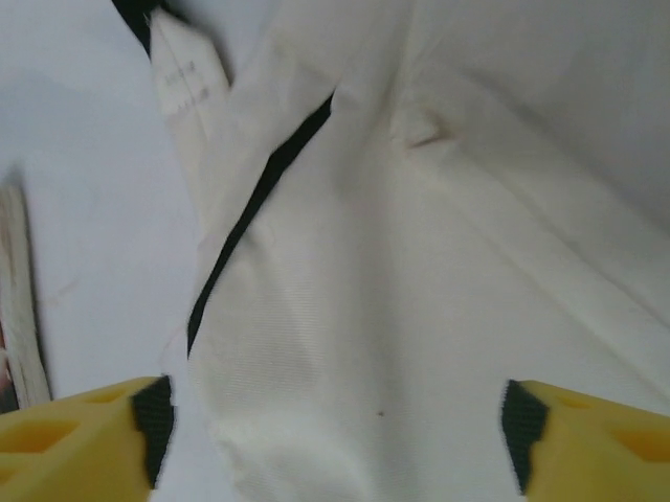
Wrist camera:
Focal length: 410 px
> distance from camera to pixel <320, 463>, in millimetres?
168mm.
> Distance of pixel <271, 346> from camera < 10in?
Yep.
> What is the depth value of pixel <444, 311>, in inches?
6.2in.
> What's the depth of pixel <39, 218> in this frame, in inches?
12.5in.
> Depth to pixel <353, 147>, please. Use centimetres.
16.3cm.
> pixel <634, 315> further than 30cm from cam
Nope.
